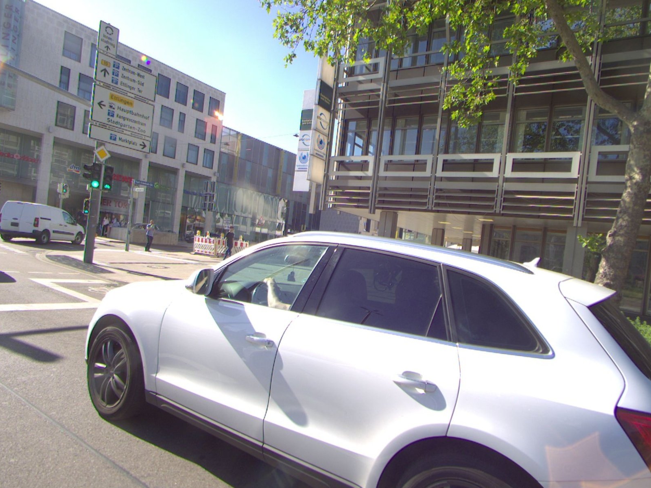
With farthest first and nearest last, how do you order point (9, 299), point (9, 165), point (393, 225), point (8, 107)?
point (9, 165) → point (8, 107) → point (393, 225) → point (9, 299)

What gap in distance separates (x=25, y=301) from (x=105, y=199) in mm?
52182

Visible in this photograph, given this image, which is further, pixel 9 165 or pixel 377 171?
pixel 9 165

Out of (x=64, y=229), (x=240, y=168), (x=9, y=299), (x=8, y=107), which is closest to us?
(x=9, y=299)

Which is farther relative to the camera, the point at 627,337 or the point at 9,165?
the point at 9,165

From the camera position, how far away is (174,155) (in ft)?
177

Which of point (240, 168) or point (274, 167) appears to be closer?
point (240, 168)

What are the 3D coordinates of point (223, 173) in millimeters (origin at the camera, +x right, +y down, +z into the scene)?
(-15927, -10700, 64330)

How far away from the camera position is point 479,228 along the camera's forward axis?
20798 mm

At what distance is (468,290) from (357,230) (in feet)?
253

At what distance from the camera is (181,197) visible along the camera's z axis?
181ft

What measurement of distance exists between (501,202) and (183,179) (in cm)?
4876

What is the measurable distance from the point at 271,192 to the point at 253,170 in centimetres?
551

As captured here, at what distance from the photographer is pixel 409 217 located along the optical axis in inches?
770

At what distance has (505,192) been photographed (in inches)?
575

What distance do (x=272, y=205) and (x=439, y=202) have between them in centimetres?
6008

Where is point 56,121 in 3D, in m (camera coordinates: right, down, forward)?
(-27.86, -12.17, 43.48)

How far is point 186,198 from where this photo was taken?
195 ft

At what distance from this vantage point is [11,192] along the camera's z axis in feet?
150

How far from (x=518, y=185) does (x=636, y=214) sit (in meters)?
5.30

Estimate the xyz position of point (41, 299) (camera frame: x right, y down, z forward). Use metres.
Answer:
(-5.20, 0.99, 7.63)

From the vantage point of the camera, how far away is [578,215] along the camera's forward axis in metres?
12.6

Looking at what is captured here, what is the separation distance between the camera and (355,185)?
678 inches
